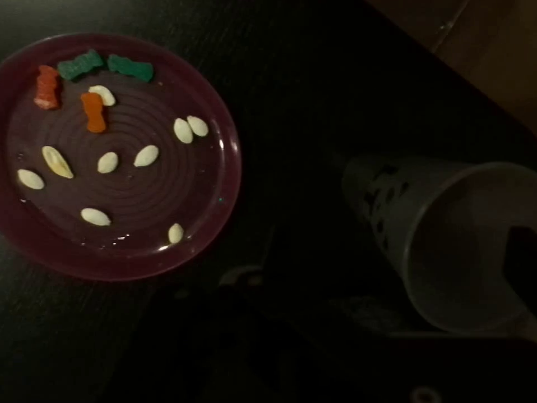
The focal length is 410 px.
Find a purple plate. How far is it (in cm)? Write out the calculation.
Pixel: (179, 190)
Edges: (102, 34), (102, 279)
Apparent size = 279 - 34 = 245 px
Physical size ≈ 18.6 cm
Depth = focal length · physical size / apparent size = 410 · 18.6 / 245 = 31.1 cm
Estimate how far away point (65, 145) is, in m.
0.312
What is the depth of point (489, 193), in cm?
26.3
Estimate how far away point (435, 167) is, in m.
0.244
